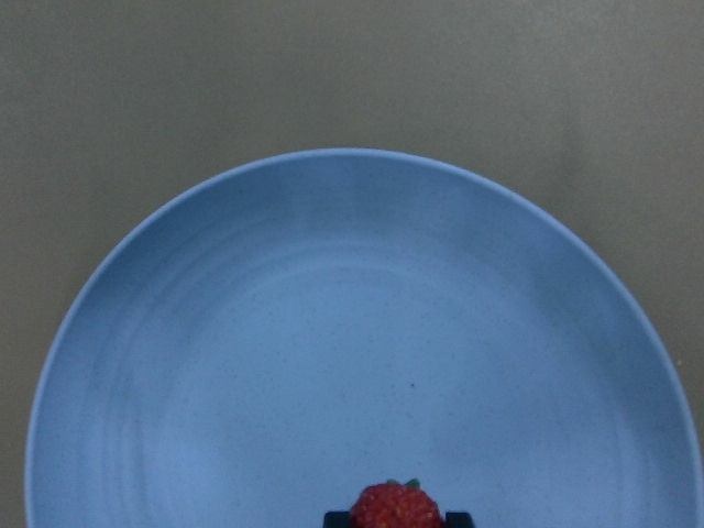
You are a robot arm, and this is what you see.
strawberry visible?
Yes
